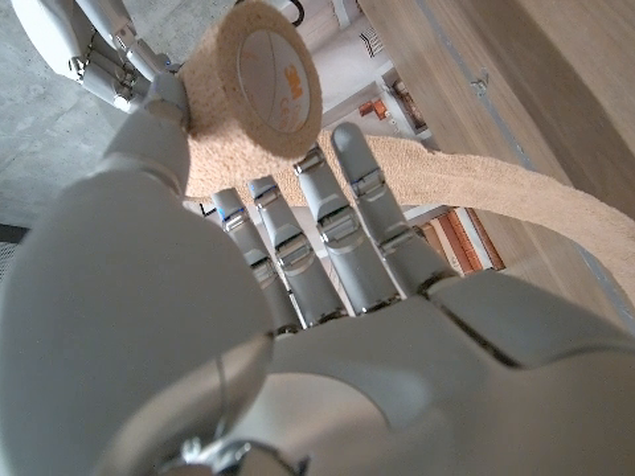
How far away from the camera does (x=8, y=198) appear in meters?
1.008

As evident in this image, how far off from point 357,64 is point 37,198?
130.5 cm

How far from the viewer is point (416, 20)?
0.497 m

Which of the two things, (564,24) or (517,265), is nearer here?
(564,24)

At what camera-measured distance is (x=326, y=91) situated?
80.9 centimetres

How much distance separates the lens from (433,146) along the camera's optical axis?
701 mm

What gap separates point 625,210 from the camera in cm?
28.0

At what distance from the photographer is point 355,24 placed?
79.9cm

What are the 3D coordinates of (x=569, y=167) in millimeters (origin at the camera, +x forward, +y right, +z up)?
(318, 236, 61)

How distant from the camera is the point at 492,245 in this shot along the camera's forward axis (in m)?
0.628

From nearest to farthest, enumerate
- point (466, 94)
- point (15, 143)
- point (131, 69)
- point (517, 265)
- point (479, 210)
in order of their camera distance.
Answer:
point (131, 69) < point (466, 94) < point (517, 265) < point (479, 210) < point (15, 143)

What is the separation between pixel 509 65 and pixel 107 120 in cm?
110.5

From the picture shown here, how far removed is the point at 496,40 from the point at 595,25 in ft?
0.388

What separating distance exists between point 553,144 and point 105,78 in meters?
0.440

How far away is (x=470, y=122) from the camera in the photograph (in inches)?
18.81

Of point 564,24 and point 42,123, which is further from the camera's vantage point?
point 42,123

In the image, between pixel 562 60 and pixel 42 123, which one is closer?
pixel 562 60

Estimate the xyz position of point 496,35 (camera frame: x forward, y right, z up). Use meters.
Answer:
(0.331, 0.178, 0.189)

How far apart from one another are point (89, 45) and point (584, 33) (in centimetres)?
39.9

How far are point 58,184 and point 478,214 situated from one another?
4.681ft

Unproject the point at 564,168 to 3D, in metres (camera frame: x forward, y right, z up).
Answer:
(0.325, 0.238, 0.062)

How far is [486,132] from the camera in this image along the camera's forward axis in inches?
17.50

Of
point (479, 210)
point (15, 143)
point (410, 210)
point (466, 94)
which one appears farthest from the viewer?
point (15, 143)
